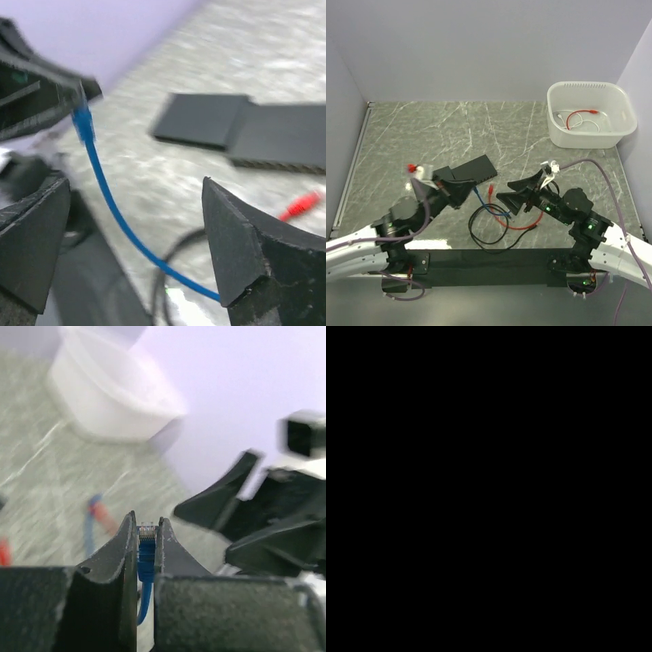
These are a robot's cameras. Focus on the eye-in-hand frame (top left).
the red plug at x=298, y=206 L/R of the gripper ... Right.
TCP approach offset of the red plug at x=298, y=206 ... 0.079 meters.
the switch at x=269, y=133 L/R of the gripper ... Right.
